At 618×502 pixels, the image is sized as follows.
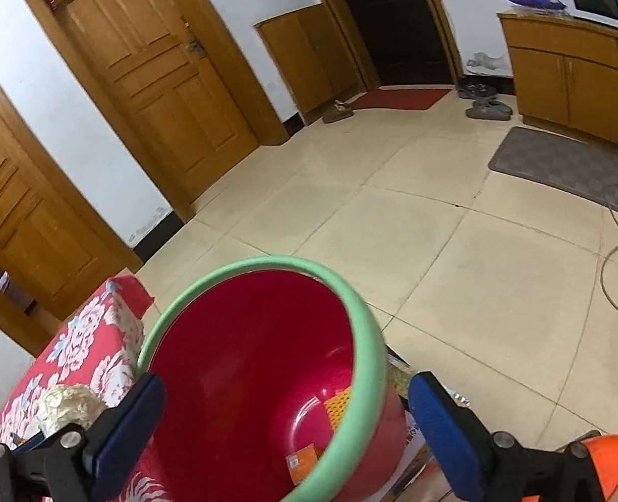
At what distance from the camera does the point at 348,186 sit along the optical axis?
1.384 m

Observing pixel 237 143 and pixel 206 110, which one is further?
pixel 237 143

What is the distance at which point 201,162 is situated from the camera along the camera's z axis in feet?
6.695

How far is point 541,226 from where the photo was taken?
795 millimetres

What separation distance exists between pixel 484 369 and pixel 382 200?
776mm

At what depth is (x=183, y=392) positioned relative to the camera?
0.298 metres

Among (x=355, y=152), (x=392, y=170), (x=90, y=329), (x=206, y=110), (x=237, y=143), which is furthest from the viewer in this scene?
(x=237, y=143)

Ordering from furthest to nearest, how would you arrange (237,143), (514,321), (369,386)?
1. (237,143)
2. (514,321)
3. (369,386)

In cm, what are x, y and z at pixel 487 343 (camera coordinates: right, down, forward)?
(43.5, 20.7, 63.5)

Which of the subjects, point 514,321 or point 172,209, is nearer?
point 514,321

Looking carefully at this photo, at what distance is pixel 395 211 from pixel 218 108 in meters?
1.600

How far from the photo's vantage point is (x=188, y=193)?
6.639ft

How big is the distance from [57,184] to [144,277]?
77.1 centimetres

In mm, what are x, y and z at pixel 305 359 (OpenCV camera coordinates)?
(-4, 145, 395)

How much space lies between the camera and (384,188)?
126.1 cm

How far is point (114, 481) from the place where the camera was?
0.055 m

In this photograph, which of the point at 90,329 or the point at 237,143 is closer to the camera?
the point at 90,329

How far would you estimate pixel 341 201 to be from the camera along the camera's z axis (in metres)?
1.312

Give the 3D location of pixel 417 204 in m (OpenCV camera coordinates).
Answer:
(0.405, -0.180, 1.104)

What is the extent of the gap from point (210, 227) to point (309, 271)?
1521mm

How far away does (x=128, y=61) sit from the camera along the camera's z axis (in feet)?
4.832

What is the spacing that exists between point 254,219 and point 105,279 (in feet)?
3.888

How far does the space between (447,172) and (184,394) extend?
123.2 centimetres
